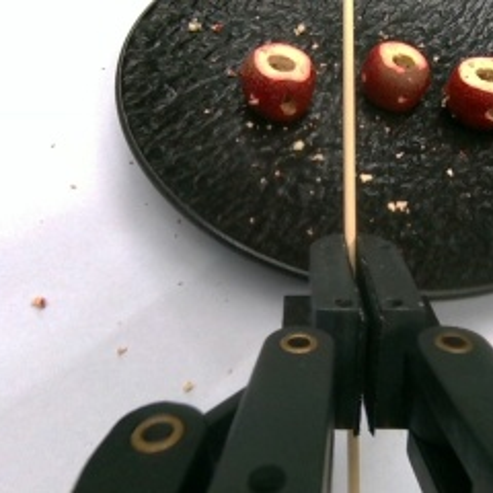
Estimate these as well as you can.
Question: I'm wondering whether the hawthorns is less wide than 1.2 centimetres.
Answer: no

